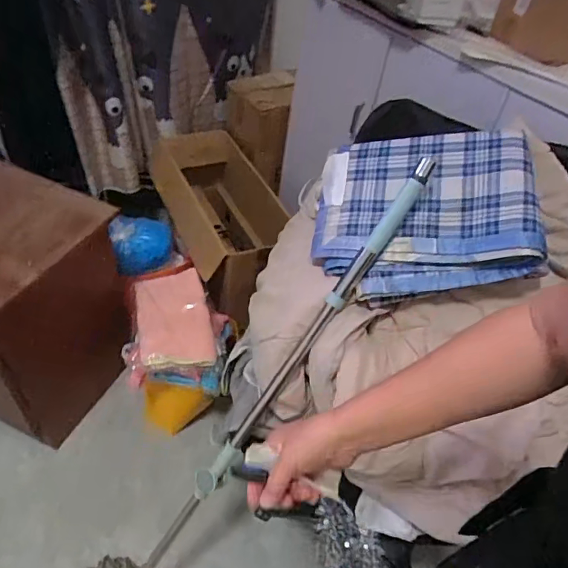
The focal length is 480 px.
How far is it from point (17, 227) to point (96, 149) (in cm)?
56.9

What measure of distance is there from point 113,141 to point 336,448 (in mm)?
1305

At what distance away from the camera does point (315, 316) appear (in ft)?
2.872

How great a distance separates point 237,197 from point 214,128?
0.801 ft

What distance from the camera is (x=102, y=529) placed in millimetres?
1192

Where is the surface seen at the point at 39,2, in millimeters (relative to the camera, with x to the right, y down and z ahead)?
(-583, -673, 1154)

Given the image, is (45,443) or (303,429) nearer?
(303,429)

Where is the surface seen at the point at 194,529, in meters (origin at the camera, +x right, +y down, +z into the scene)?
(-0.217, 0.594, 1.169)

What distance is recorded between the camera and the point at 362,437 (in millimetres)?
493

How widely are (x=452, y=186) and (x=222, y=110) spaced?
104.0 cm

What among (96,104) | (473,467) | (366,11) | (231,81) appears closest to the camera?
(473,467)

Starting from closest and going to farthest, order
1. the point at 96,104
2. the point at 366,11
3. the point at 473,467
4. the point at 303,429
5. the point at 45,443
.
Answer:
the point at 303,429
the point at 473,467
the point at 366,11
the point at 45,443
the point at 96,104

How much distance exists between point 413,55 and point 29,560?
1421 mm

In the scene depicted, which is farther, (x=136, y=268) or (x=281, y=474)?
(x=136, y=268)

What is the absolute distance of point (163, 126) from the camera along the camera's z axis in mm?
1600

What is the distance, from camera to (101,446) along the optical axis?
127.4 cm

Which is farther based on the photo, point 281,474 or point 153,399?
point 153,399

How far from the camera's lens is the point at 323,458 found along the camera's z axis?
1.642ft

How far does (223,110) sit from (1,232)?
0.894 meters

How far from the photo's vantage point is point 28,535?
1133 millimetres

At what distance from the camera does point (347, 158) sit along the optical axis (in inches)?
36.38

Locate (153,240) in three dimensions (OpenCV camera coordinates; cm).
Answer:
(-38.2, -12.8, 141.3)

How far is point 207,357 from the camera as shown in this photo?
3.995ft
